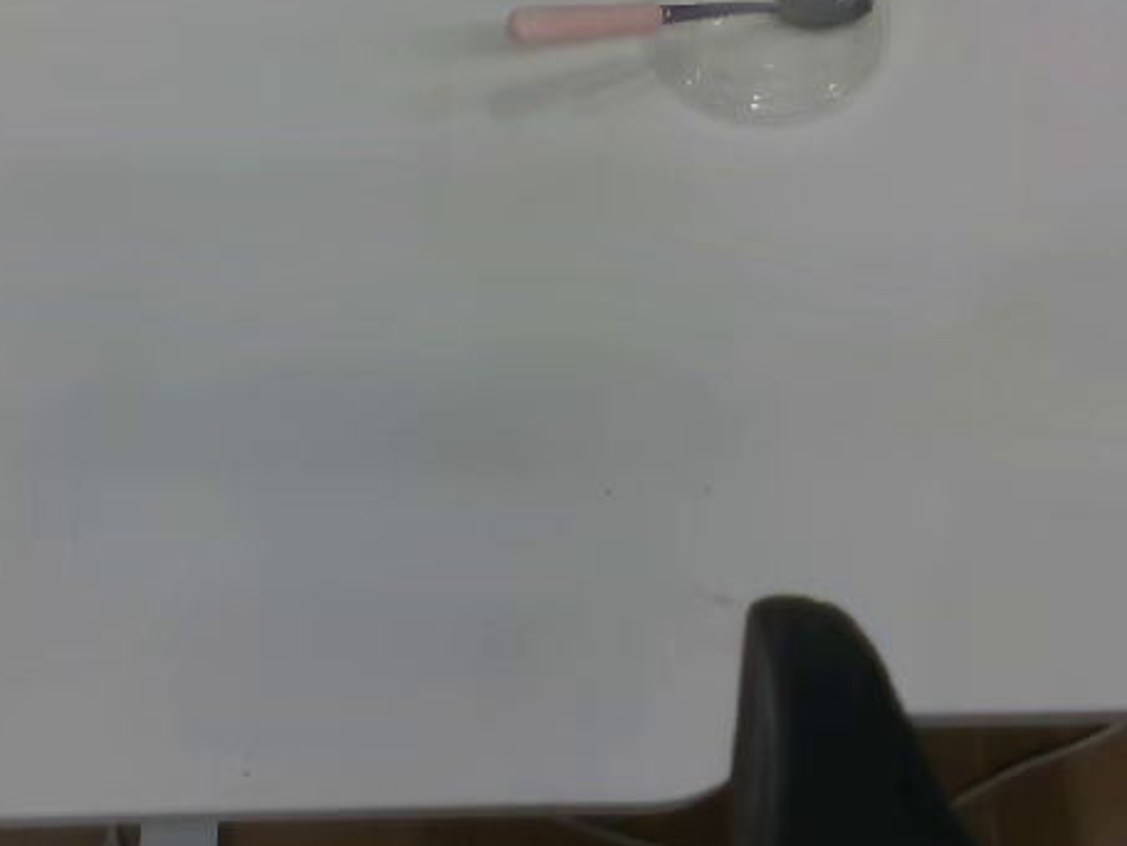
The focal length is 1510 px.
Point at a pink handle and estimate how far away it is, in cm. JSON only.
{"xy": [535, 25], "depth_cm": 55.8}
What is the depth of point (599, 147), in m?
0.54
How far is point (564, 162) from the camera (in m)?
0.54
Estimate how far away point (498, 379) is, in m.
0.50
